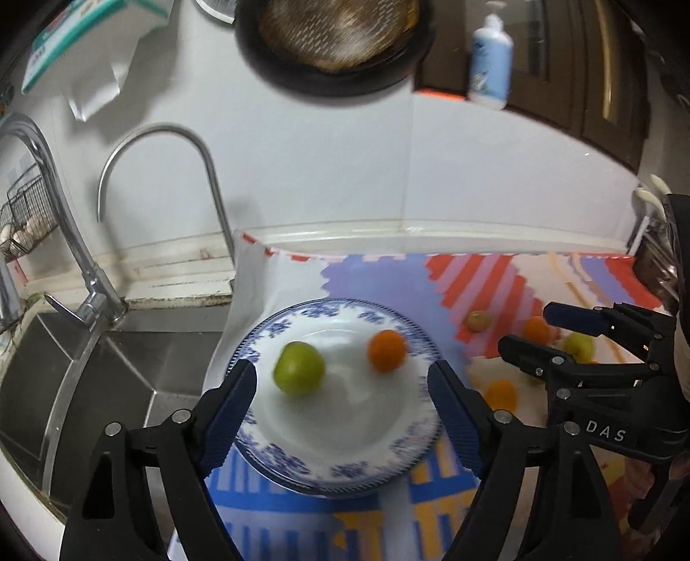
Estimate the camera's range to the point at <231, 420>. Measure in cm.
8.2 cm.

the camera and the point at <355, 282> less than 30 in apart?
Yes

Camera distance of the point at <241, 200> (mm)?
Close to 340 mm.

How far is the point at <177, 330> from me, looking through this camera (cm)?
It's about 32.7 cm away.

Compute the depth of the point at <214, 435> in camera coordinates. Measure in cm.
The point at <214, 435> sits about 6.9 cm away.

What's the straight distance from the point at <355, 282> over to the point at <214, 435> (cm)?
roughly 30.8 cm

